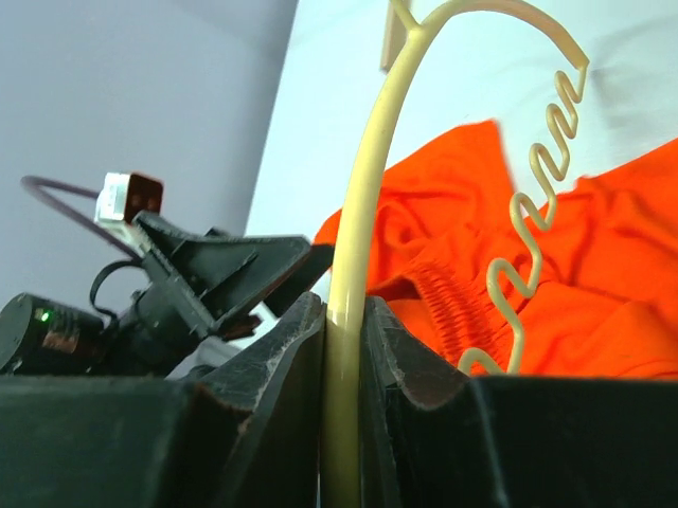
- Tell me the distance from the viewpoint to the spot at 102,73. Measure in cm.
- The camera is 65.6 cm from the spot at 102,73.
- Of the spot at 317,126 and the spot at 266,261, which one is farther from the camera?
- The farther one is the spot at 317,126.
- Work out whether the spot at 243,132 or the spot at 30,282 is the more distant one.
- That would be the spot at 243,132.
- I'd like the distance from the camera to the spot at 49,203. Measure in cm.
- 62.3 cm.
